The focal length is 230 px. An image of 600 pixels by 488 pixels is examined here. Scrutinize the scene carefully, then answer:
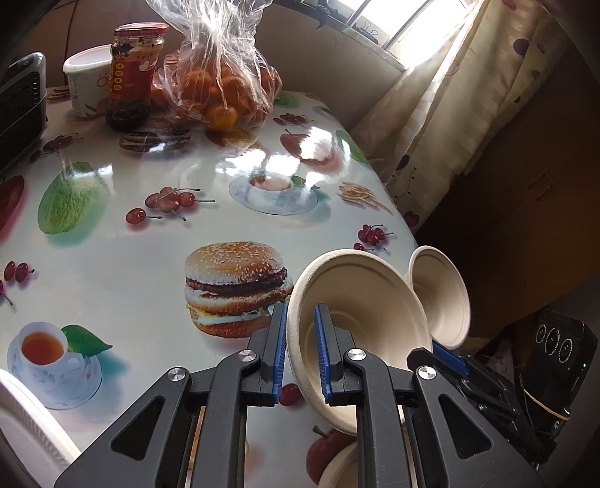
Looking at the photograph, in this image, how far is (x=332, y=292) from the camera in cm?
17.4

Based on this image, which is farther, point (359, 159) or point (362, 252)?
point (359, 159)

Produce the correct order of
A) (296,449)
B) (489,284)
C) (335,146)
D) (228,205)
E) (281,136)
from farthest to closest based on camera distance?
(489,284) → (335,146) → (281,136) → (228,205) → (296,449)

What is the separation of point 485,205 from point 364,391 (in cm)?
95.9

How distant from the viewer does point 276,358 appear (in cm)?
8.2

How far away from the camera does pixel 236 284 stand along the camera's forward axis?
0.604ft

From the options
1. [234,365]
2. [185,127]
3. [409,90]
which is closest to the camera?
[234,365]

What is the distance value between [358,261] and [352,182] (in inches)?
7.90

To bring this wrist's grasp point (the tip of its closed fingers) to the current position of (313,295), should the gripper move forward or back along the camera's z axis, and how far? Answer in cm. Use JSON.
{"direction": "forward", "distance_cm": 2.9}

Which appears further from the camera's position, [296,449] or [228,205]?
[228,205]

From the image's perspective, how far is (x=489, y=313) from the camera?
0.68 metres

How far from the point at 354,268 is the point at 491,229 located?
2.808 feet

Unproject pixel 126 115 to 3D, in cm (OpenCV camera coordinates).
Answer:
(-20.6, -16.4, 18.2)

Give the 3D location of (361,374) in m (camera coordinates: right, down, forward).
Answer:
(0.022, 0.044, 0.072)

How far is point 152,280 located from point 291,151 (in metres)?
0.26

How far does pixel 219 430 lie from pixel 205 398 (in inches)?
0.95

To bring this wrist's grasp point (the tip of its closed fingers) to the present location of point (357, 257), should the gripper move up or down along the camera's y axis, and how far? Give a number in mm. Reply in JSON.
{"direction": "up", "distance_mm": 31}

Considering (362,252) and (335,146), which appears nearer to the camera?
(362,252)

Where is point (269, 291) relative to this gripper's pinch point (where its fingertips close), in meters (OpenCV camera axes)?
(-0.025, -0.002, 0.065)

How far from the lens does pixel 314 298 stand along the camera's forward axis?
161 millimetres

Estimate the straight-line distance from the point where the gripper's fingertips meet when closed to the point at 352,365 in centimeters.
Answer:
5.9

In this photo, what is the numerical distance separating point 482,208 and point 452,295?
0.70 m

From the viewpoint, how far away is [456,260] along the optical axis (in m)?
0.78

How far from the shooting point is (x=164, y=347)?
0.437 feet

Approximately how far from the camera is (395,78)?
1.612 feet

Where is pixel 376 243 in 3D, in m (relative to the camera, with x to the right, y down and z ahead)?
(0.104, -0.011, 0.294)

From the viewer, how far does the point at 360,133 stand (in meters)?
0.62
